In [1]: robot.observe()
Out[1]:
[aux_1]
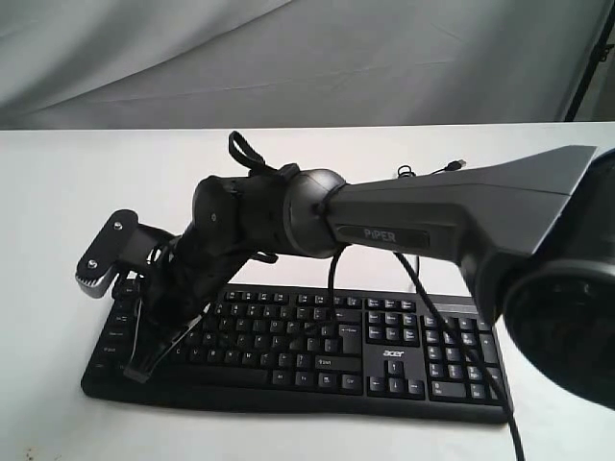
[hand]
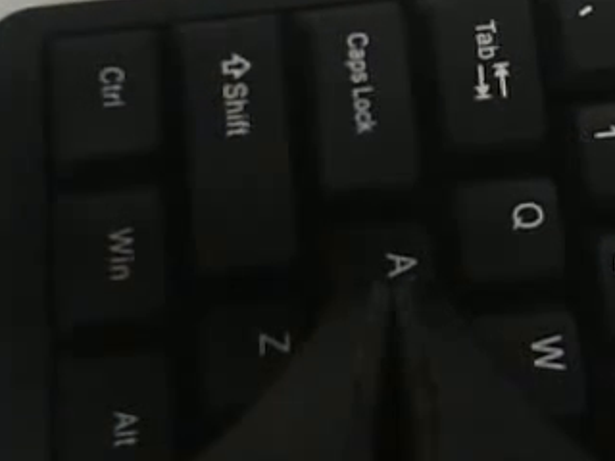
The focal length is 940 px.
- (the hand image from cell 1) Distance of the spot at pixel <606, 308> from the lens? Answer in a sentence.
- The spot at pixel <606, 308> sits 5.2 inches from the camera.
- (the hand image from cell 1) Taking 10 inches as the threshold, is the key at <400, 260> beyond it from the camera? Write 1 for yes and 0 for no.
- 0
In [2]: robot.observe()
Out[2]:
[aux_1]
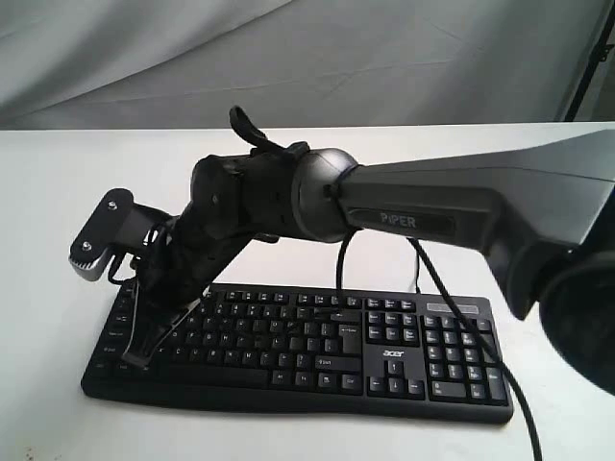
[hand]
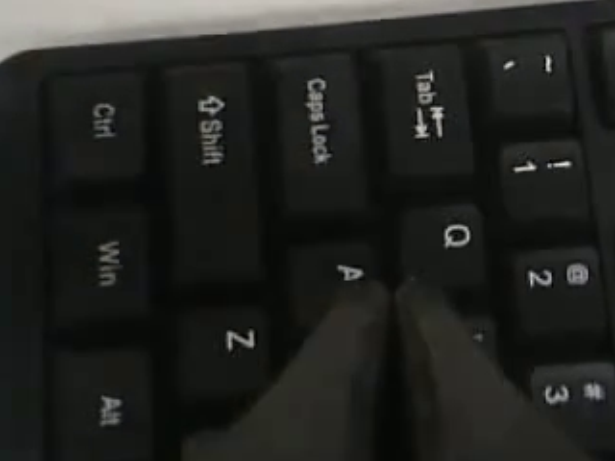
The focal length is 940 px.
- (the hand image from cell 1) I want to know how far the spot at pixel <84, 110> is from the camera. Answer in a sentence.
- The spot at pixel <84, 110> lies at roughly 5.7 inches from the camera.
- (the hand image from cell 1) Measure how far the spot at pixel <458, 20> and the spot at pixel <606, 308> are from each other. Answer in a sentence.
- A straight line from the spot at pixel <458, 20> to the spot at pixel <606, 308> would be 1.9 inches long.
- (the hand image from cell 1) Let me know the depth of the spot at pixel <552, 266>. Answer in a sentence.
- The depth of the spot at pixel <552, 266> is 5.2 inches.
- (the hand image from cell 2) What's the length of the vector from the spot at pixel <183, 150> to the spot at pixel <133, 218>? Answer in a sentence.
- distance from the spot at pixel <183, 150> to the spot at pixel <133, 218> is roughly 0.6 inches
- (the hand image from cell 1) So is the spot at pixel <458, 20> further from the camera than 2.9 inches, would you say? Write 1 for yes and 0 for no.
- 1
